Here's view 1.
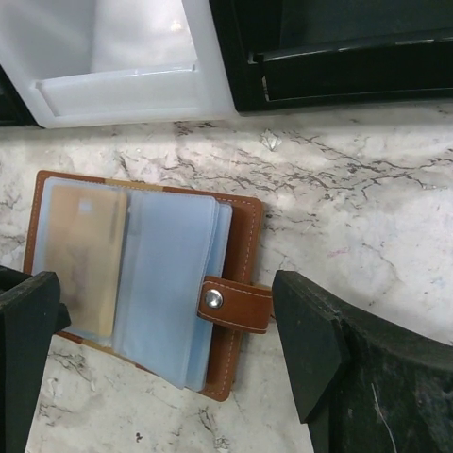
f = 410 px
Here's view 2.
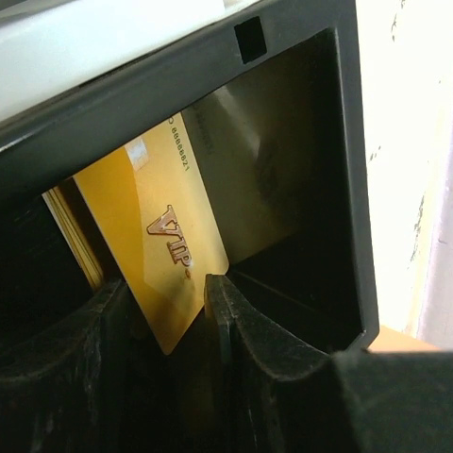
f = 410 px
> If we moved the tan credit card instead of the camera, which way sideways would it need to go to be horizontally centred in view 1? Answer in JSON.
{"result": "right"}
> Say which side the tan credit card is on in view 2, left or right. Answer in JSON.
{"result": "left"}
